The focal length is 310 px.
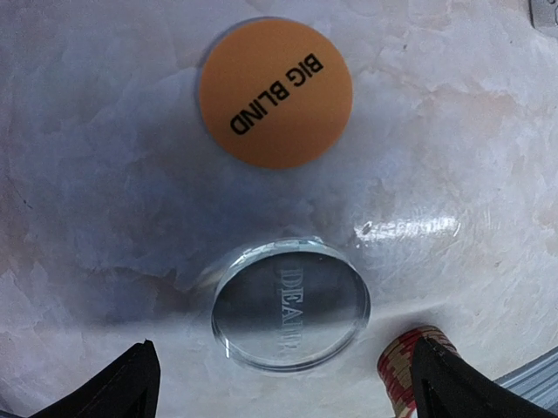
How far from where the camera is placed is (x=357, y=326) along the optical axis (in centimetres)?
12.1

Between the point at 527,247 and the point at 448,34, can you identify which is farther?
the point at 527,247

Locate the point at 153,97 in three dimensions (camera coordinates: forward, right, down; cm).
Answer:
(8.9, -4.1, -3.6)

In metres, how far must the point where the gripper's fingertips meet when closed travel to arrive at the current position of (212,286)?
0.039

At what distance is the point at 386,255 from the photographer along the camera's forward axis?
117 millimetres

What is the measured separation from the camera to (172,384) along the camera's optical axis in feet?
0.414

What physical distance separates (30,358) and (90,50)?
0.516 feet

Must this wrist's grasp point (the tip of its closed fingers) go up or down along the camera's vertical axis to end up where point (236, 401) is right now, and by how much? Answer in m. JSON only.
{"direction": "down", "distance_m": 0.046}

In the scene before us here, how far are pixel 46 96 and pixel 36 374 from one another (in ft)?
0.495

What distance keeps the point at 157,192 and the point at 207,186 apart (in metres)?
0.018

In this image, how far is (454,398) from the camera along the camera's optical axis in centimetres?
6.3

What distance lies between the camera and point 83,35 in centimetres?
7.9

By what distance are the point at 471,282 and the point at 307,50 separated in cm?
12.7

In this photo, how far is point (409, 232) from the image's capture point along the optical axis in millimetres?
115

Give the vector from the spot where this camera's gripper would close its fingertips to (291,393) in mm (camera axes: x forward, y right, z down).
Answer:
(41, 5, 41)

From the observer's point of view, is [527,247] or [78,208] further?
[527,247]

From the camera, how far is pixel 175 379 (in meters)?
0.125

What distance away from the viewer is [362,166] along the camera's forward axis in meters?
0.104

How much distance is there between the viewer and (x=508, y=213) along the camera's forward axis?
0.119 meters

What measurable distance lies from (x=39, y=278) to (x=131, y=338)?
0.049m

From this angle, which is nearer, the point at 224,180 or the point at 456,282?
the point at 224,180

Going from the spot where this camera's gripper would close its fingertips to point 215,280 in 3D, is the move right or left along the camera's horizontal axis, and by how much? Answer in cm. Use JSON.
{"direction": "left", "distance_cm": 2.5}

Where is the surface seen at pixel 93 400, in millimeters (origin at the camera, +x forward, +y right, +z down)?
(56, -46, 47)

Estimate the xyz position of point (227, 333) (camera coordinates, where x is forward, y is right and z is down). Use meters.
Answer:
(0.115, -0.021, 0.050)

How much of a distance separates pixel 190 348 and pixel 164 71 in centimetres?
10.9
